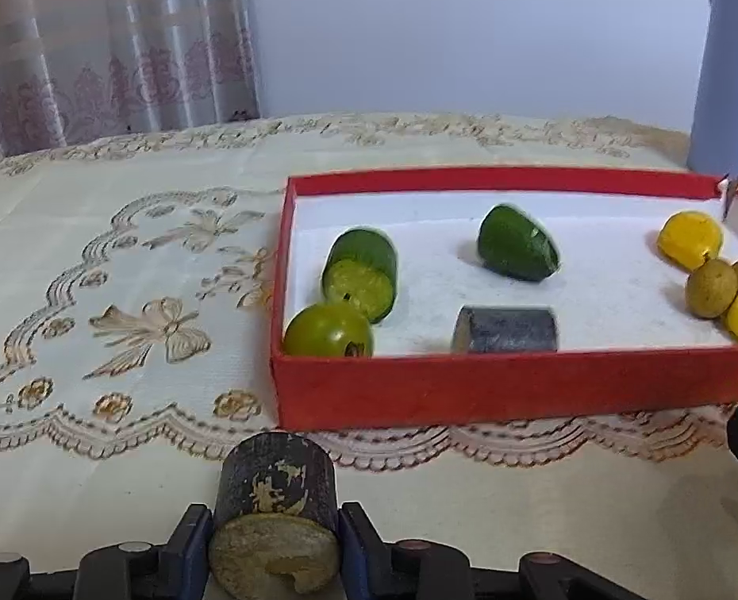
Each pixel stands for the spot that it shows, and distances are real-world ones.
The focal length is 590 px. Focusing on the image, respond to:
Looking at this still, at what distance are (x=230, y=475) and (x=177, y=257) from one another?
222 millimetres

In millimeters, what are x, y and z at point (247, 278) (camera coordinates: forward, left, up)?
(311, 64, 12)

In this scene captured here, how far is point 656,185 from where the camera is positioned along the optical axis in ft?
1.225

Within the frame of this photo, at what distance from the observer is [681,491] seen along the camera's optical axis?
0.184 metres

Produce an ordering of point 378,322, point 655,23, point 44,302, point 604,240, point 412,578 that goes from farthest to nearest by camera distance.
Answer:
1. point 655,23
2. point 604,240
3. point 44,302
4. point 378,322
5. point 412,578

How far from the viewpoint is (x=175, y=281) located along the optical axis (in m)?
0.315

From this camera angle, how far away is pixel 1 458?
0.195m

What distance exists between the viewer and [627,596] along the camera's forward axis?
0.258ft

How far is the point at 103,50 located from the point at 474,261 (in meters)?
0.935

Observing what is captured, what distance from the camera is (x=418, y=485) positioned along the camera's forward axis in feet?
0.627

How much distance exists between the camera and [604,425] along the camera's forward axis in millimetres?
214

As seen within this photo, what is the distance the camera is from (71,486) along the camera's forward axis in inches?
7.27

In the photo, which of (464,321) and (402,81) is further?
(402,81)

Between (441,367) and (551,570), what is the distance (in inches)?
4.35

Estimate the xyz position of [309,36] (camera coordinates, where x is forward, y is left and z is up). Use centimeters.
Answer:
(124.0, 11.4, 59.5)

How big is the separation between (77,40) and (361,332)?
962 millimetres

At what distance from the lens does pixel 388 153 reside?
499mm

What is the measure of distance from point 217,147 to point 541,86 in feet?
2.793

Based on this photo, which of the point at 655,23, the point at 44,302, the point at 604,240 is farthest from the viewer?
the point at 655,23

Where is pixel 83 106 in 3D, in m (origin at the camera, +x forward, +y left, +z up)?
(0.916, 0.480, 0.353)

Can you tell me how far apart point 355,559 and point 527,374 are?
0.358 ft

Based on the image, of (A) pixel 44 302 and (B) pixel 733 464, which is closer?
(B) pixel 733 464

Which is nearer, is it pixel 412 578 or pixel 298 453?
pixel 412 578
